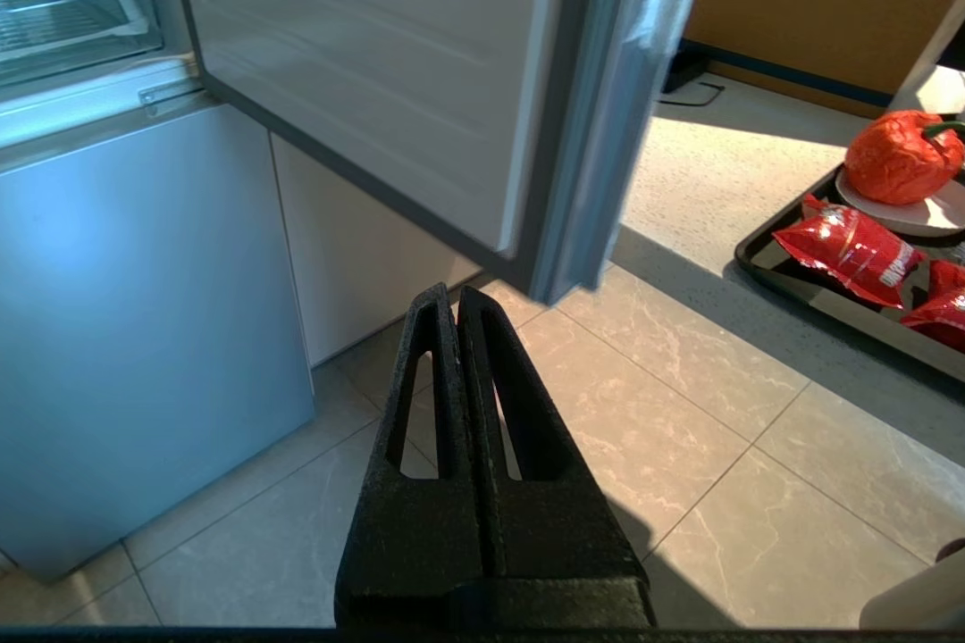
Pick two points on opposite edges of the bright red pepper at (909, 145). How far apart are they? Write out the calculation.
Actual span: about 8.8 cm
Endpoints: (893, 204), (919, 112)
Span in pixels = sqrt((919 - 893)^2 + (204 - 112)^2) = 96 px
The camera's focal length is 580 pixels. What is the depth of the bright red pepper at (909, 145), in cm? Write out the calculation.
Depth = focal length * actual span / span in pixels = 580 * 8.8 / 96 = 53.2 cm
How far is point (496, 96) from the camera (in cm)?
41.8
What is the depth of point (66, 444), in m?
0.958
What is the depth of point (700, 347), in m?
1.599
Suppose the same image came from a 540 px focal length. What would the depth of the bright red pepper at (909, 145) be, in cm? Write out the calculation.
Depth = focal length * actual span / span in pixels = 540 * 8.8 / 96 = 49.5 cm
